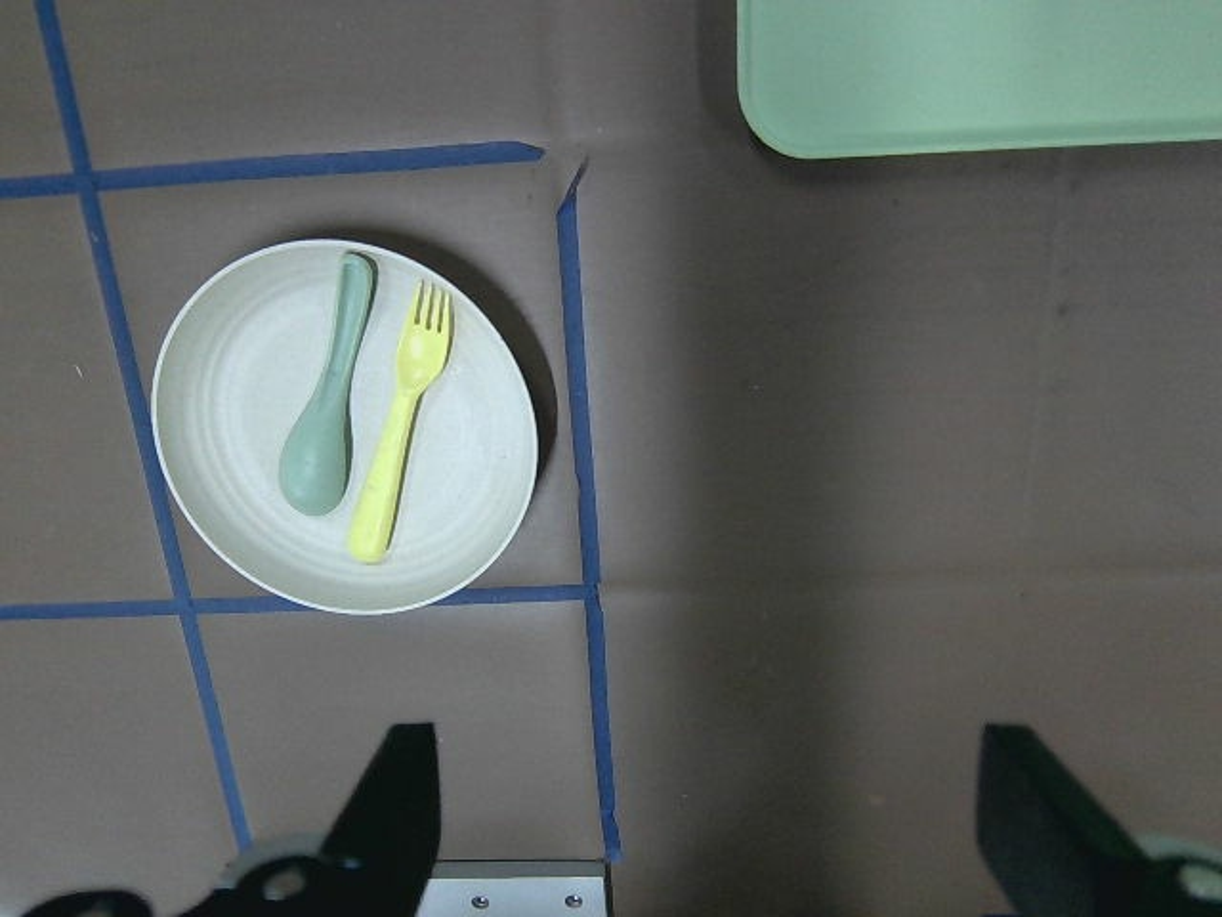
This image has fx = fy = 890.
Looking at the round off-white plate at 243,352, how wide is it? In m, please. 0.200 metres
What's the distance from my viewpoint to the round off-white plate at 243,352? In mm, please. 471 millimetres
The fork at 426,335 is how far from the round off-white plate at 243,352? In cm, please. 10.1 centimetres
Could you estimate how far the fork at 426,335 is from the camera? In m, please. 0.457 metres
